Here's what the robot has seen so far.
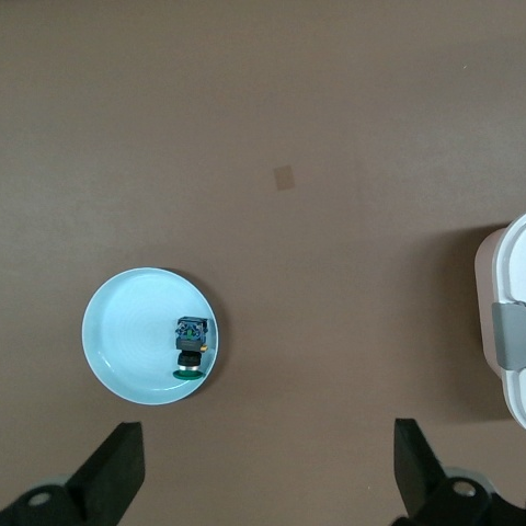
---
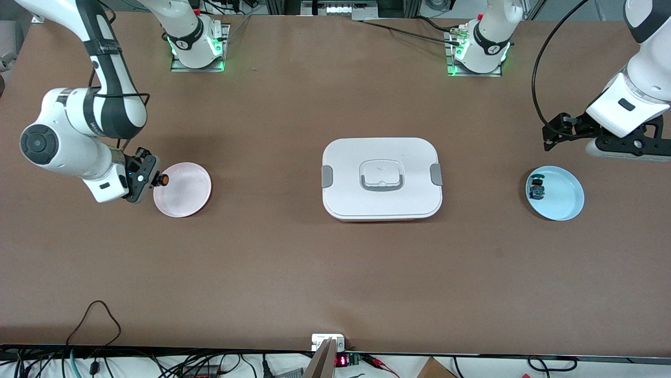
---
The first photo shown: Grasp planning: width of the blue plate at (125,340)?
183mm
